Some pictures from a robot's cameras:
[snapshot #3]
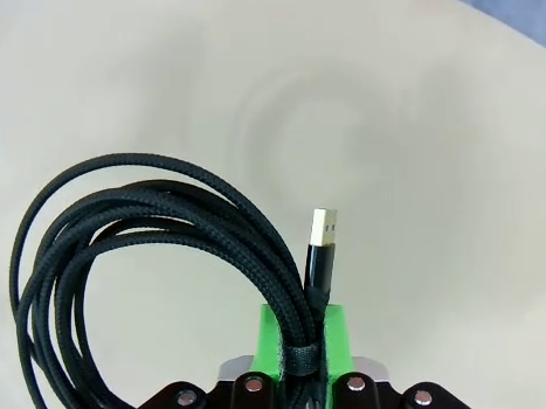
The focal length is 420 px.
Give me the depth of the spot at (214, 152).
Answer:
about 0.336 m
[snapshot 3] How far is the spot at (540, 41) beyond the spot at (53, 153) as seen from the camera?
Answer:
about 0.827 m
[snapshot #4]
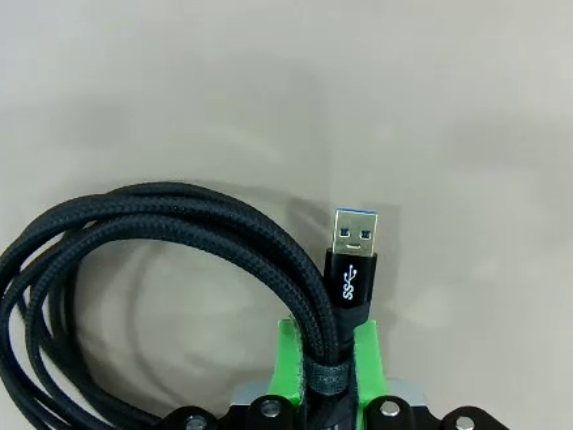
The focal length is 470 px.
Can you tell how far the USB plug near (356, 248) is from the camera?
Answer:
about 0.129 m
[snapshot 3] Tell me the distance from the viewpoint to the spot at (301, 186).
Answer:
about 0.336 m
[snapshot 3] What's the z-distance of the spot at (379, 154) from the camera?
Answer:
about 0.334 m
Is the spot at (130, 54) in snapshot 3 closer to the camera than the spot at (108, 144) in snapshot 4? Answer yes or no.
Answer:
no
